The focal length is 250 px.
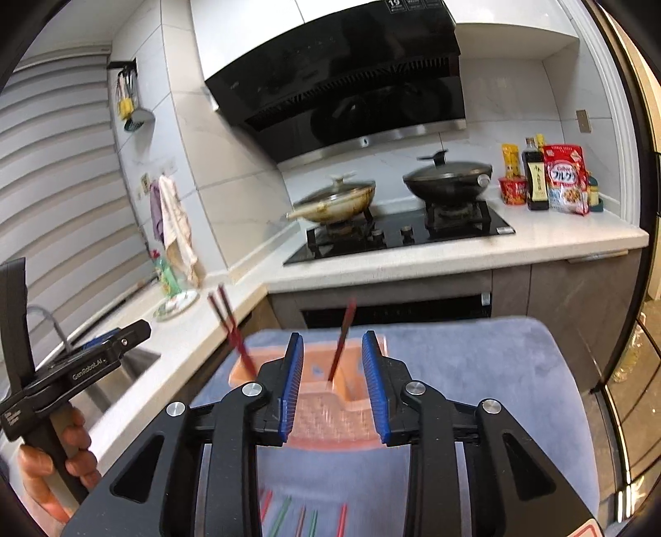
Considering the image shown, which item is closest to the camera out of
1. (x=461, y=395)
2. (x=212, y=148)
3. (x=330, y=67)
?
(x=461, y=395)

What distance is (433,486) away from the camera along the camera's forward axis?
1.59 inches

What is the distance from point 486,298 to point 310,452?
0.586 m

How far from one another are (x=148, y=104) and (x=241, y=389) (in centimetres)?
111.6

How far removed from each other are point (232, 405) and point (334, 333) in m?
0.494

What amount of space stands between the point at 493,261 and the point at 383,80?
2.398 feet

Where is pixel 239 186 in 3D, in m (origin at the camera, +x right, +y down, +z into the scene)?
(-0.371, -0.365, 0.940)

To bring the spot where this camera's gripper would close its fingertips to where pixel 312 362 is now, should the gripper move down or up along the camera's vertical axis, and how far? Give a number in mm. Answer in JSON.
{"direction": "down", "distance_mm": 71}

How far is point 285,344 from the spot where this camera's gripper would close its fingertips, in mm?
462

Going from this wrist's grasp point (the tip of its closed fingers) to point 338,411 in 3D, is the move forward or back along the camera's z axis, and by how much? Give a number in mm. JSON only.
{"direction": "forward", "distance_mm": 128}

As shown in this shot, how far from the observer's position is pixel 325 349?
0.298m

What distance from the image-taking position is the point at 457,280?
0.616m

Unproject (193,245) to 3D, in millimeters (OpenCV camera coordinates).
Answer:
(-519, -118, 853)

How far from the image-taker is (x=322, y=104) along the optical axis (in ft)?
2.786

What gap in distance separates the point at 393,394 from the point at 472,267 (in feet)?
1.976

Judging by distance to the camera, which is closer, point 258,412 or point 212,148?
point 258,412

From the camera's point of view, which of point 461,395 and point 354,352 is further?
point 461,395

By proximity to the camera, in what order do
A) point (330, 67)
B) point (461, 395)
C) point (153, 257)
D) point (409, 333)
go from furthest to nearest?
point (153, 257)
point (330, 67)
point (409, 333)
point (461, 395)

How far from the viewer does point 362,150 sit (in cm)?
106.5

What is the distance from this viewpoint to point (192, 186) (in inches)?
28.94

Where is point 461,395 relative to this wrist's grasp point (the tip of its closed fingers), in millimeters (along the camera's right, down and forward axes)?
(191, 139, 188)

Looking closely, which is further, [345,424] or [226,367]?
[226,367]

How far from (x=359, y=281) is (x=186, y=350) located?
0.489 m

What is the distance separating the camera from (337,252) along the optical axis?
0.839 meters

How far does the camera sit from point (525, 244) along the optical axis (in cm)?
52.1

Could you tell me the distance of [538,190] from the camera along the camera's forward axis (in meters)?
0.649

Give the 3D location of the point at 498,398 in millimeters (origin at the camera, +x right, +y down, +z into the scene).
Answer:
(242, 175, 284)
